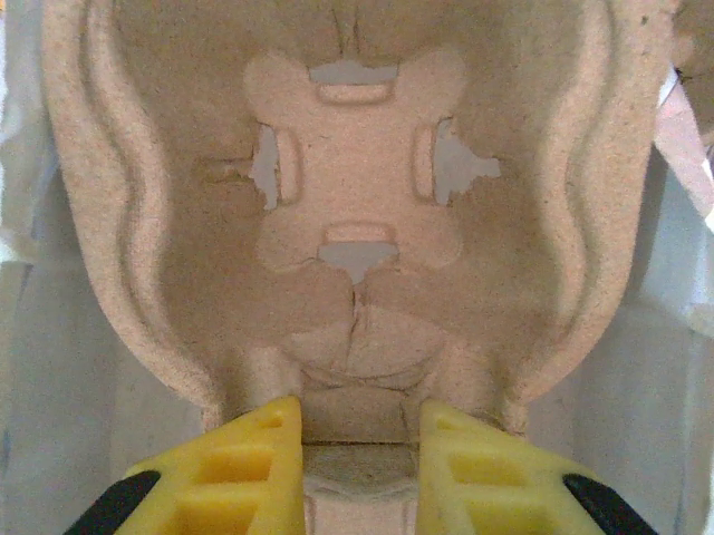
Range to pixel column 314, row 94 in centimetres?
11.0
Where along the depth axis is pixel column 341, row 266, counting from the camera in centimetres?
11.7
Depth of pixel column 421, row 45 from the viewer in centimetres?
10.2
